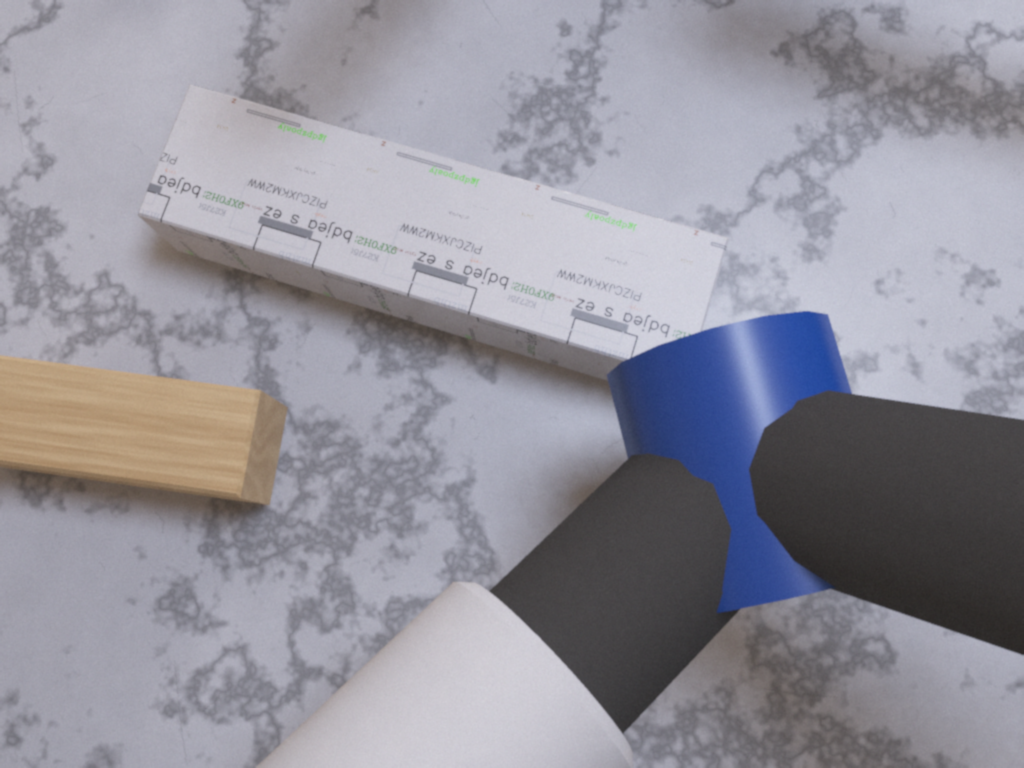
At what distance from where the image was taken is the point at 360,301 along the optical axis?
0.340 m

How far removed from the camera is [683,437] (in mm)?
224

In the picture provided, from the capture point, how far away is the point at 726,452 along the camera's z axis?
220 millimetres

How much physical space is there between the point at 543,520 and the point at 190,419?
4.68 inches

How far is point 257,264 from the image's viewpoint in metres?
0.334

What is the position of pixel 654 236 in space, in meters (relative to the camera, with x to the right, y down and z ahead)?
(0.045, -0.046, 0.309)

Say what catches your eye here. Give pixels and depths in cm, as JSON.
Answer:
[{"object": "box", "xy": [427, 236], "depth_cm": 31.2}]

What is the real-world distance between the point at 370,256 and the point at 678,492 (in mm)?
138

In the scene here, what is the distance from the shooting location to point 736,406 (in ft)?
0.721

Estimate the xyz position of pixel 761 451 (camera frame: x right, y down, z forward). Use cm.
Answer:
(5.5, 1.5, 21.7)

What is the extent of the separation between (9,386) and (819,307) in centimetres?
26.9

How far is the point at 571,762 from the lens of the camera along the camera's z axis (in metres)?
0.197

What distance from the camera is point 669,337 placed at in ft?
0.994

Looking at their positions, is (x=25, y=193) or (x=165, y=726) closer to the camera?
(x=165, y=726)

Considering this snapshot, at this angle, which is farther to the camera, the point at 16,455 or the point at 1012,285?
the point at 1012,285

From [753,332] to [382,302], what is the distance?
146 millimetres

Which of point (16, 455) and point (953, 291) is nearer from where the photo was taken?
point (16, 455)

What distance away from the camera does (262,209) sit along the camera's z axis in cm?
31.6
